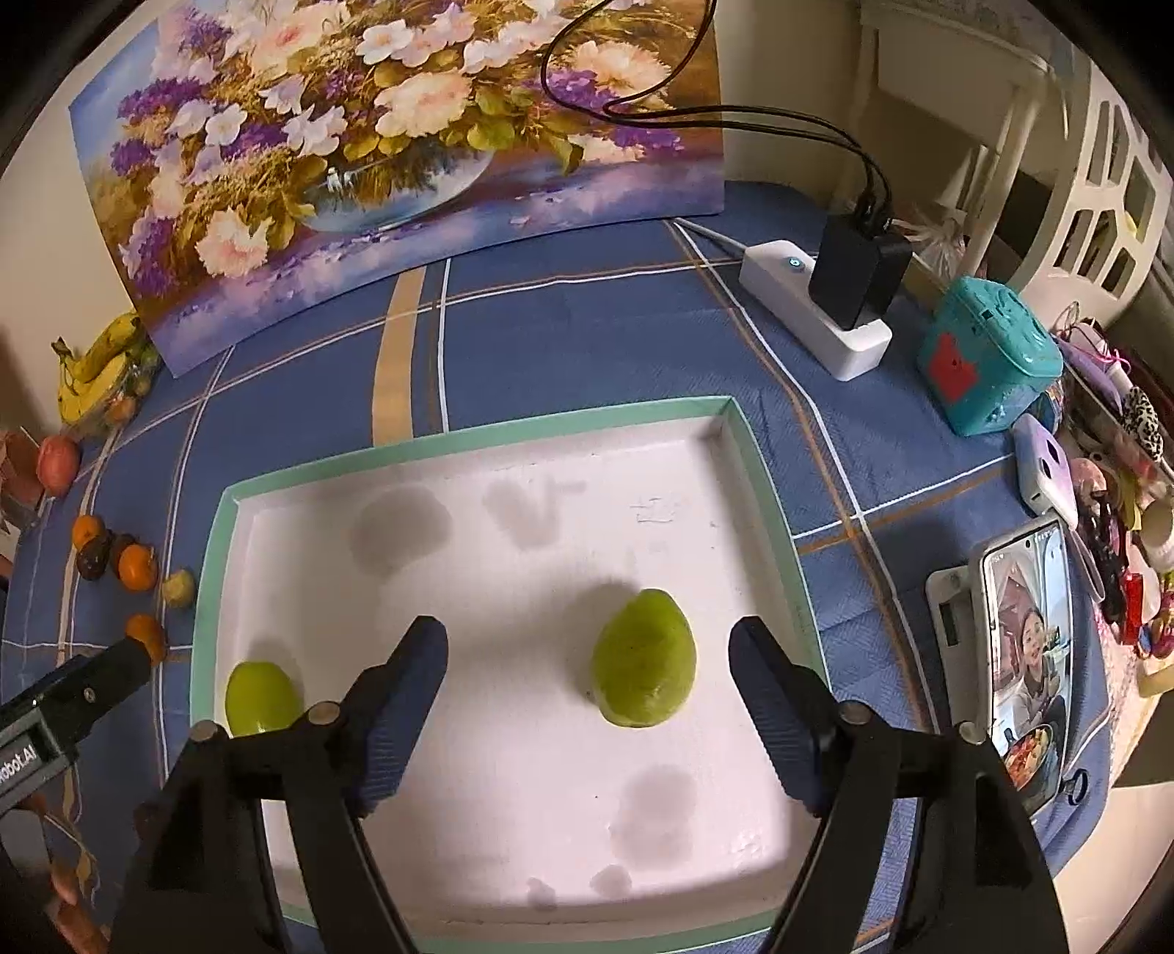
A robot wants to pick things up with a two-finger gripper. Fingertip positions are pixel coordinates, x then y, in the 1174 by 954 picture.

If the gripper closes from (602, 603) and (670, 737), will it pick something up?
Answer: Yes

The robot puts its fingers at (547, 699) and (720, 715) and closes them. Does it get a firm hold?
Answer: Yes

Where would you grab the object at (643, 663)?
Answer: [[569, 652], [712, 671]]

